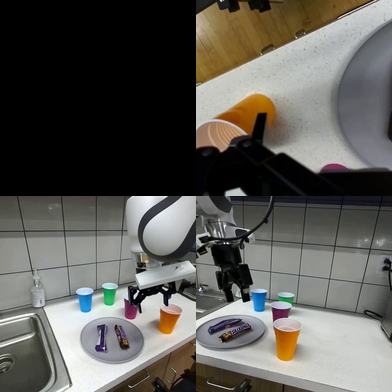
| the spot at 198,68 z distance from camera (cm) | 142 |
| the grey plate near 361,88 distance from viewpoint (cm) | 32 |
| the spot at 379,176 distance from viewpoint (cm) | 9 |
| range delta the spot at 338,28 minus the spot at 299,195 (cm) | 23 |
